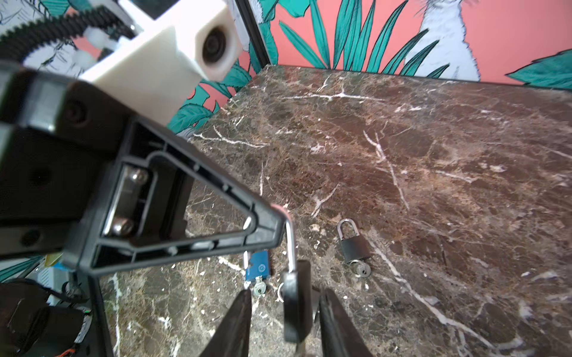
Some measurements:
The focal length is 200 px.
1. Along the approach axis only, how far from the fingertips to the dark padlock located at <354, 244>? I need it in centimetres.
roughly 14.1 centimetres
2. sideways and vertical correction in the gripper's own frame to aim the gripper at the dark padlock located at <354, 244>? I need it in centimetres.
right: 9.7 centimetres, down: 9.8 centimetres
